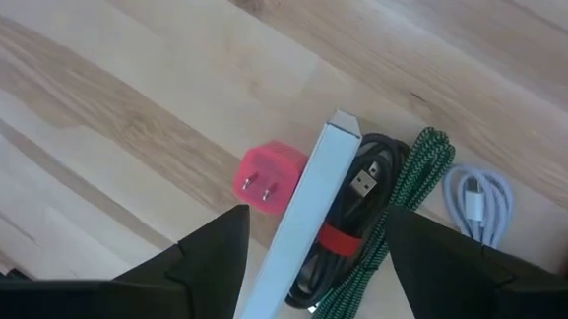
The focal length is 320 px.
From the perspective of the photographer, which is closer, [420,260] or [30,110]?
[420,260]

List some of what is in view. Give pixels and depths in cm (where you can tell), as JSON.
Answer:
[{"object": "black cable", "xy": [360, 204]}, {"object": "white box", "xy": [302, 227], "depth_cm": 13.1}, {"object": "green braided cable", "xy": [420, 175]}, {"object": "pink plug", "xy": [269, 175], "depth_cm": 18.1}]

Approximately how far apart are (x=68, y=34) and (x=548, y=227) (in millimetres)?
355

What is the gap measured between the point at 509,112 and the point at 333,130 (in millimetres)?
128

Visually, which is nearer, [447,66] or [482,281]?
[482,281]

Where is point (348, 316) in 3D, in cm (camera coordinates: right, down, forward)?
(4.5, 10.7, 21.7)

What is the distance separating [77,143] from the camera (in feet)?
0.857

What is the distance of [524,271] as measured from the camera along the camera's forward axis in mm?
62

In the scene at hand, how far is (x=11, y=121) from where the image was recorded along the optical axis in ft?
0.900

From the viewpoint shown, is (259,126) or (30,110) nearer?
(259,126)

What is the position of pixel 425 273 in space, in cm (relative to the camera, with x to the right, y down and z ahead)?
(3.6, 2.9, 8.1)

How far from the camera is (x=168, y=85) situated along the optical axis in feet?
0.761

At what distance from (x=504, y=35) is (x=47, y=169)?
13.69 inches

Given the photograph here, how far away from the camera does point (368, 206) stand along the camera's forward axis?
0.192m

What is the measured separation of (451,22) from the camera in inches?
7.13

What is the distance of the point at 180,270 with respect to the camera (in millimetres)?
63

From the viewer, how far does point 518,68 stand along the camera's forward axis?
0.177 metres
